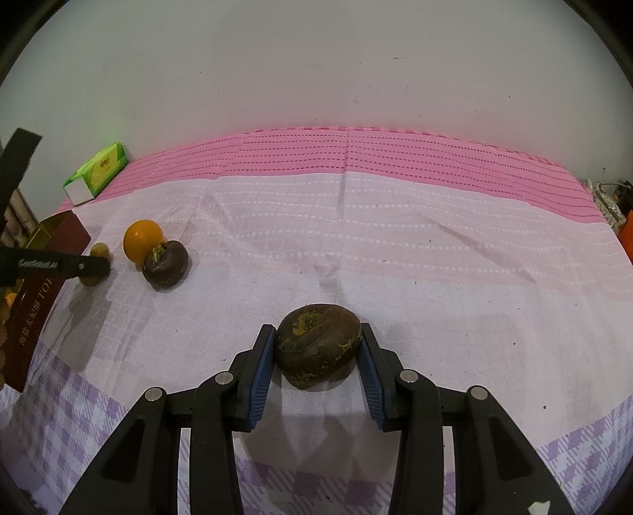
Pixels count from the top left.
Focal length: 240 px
**how wide would u say the dark brown fruit at pixel [317, 340] is
(in m) Reply in plain English.**
Around 0.041 m across.

**What's nearer the camera in this picture, the orange at pixel [143, 235] or the dark brown fruit at pixel [317, 340]? Reply in plain English.**
The dark brown fruit is in front.

